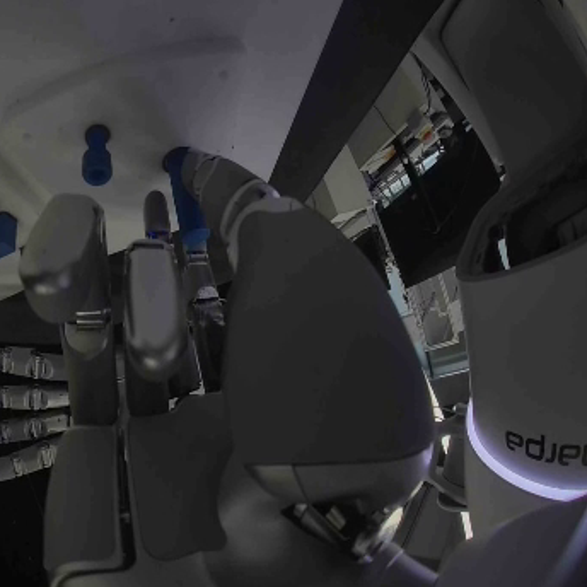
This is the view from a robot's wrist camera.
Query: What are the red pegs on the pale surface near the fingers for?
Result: They're blue, not red; their purpose isn't clear.
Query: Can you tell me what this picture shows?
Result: A grey robotic hand reaches toward blue peg-like pieces on a pale surface, with another robotic hand at the left edge, a robot body with a glowing ring at the right, and a cluttered room behind.
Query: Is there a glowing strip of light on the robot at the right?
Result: Yes, a pale purple-white one.
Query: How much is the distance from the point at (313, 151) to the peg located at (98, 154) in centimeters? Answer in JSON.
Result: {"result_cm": 17.7}
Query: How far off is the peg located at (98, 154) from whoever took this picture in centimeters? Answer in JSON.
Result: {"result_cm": 6.1}
